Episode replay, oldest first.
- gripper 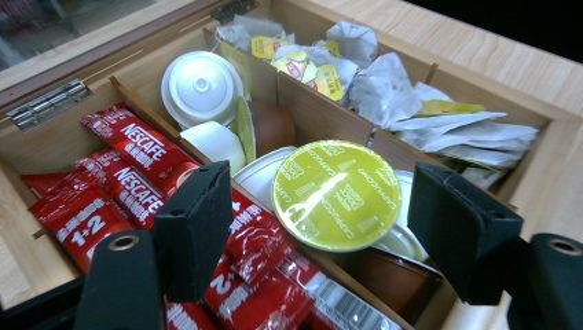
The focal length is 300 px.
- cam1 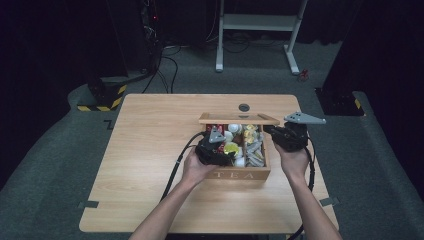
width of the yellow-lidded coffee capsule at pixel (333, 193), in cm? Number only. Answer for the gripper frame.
5.1
